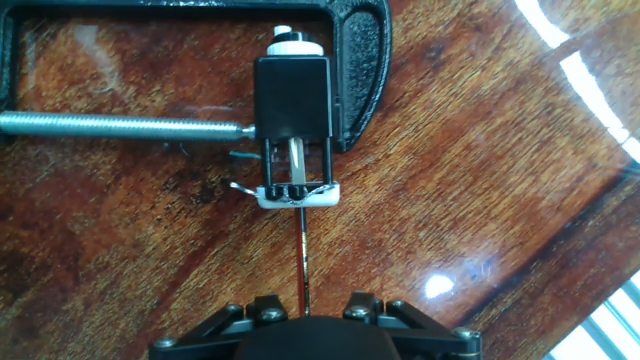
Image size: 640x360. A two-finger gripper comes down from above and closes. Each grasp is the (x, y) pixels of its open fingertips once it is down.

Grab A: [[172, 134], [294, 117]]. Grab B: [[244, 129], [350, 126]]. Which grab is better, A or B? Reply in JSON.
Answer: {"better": "B", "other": "finger_hits_object"}

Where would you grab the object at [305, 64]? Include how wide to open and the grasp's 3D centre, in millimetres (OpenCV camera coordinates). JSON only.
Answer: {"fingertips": [[242, 128], [351, 126]], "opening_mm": 66, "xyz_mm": [-15, -29, 271]}

